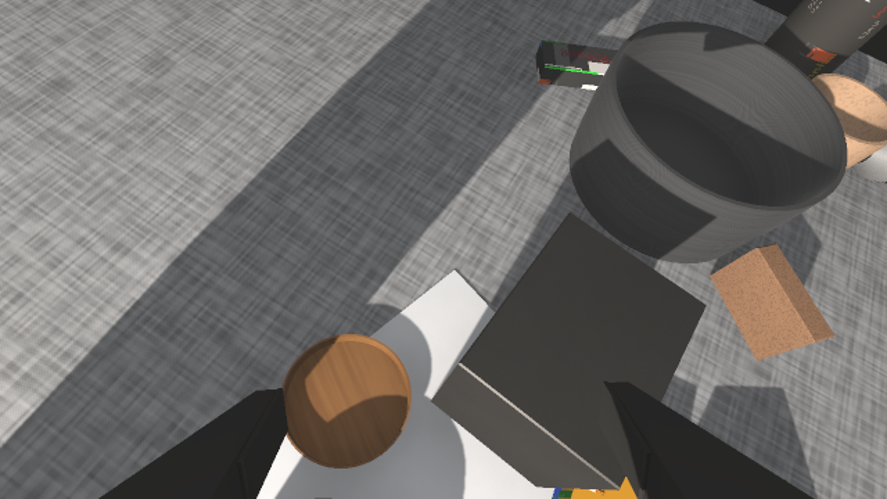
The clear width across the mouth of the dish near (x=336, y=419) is 7.0 centimeters.
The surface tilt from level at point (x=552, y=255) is 0 degrees.
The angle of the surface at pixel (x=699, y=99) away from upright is 4 degrees.
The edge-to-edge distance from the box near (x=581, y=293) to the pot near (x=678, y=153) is 8.0 centimeters.
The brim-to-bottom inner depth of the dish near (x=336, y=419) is 1.0 centimeters.
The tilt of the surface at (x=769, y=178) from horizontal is 86 degrees.
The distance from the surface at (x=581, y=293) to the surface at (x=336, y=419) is 15.4 centimeters.
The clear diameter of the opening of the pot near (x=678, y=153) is 15.7 centimeters.
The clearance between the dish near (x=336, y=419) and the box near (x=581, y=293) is 1.2 centimeters.
